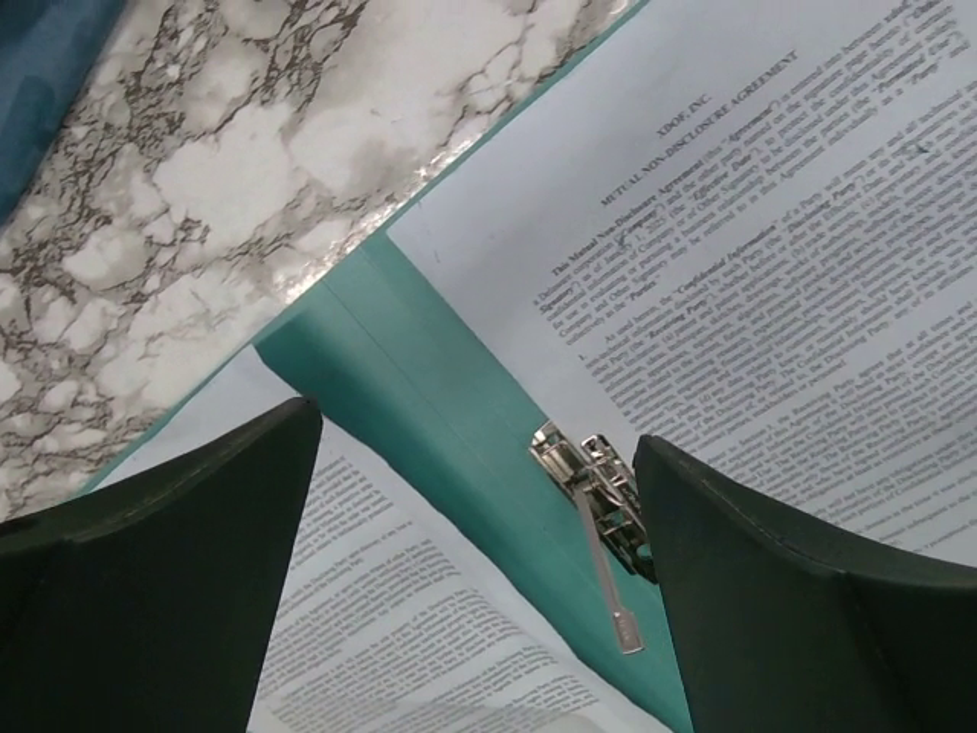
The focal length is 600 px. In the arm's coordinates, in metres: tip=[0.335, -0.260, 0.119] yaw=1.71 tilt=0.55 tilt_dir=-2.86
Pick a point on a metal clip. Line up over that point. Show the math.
Metal clip: pixel (591, 474)
Where the gripper would land: (498, 343)
Offset right in the image ~ 0.039 m
Offset up in the image ~ -0.057 m
Image right, in the arm's axes = (cos(yaw), sin(yaw)) = (cos(1.71), sin(1.71)) = (-0.139, 0.990)
Image up, in the arm's axes = (-sin(yaw), cos(yaw)) = (-0.990, -0.139)
Move = offset right * image right + offset up * image up = 0.039 * (-0.139, 0.990) + (-0.057) * (-0.990, -0.139) = (0.051, 0.047) m
Target = tip + move = (0.335, -0.260) + (0.051, 0.047) = (0.386, -0.213) m
Distance to move = sqrt(0.051**2 + 0.047**2) = 0.069 m
Lined up already (within 0.02 m)? 0.069 >= 0.02, so no
